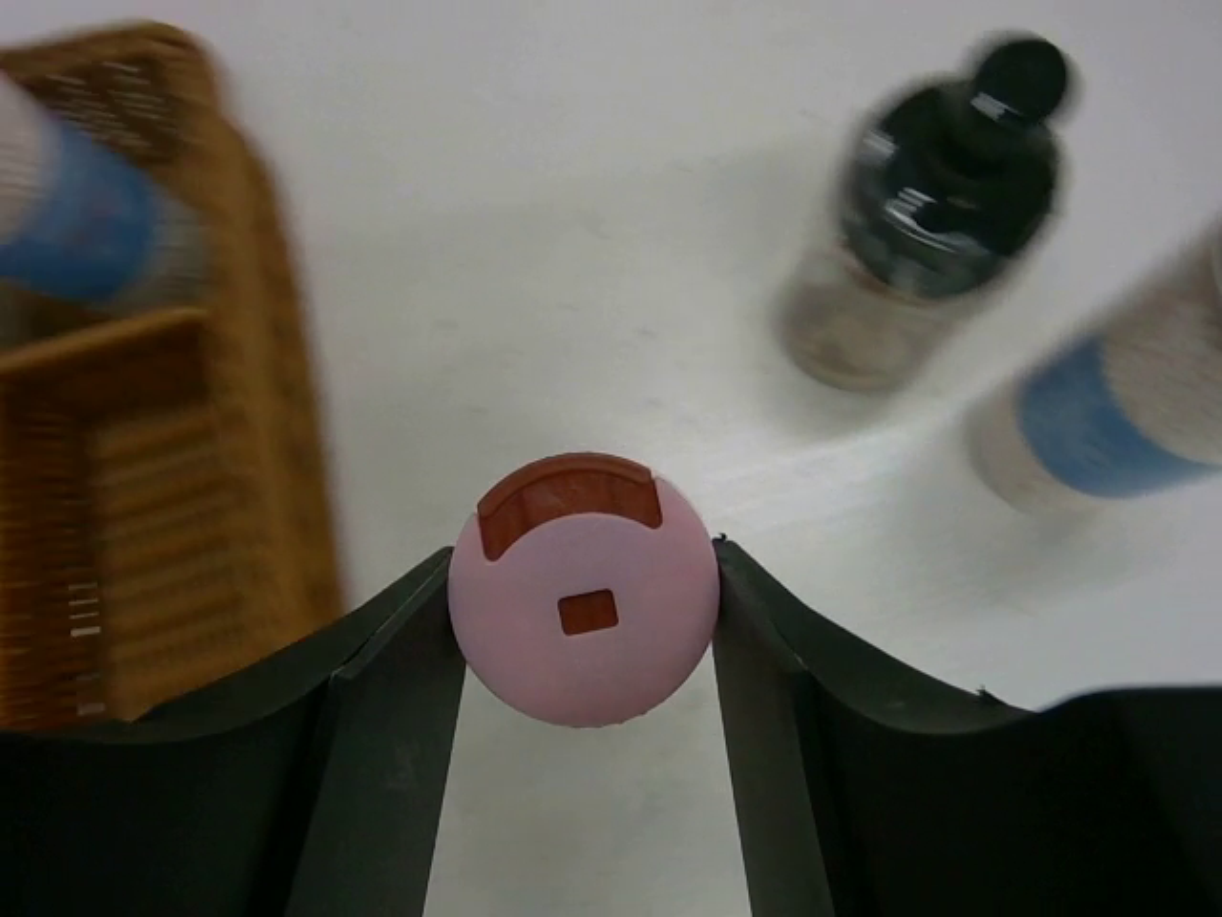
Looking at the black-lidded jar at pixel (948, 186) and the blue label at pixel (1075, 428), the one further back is the blue label.
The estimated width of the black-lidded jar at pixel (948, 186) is 5.2 cm.
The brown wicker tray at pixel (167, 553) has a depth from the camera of 29.6 cm.
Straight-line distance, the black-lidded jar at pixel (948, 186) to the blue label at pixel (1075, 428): 8.5 cm.
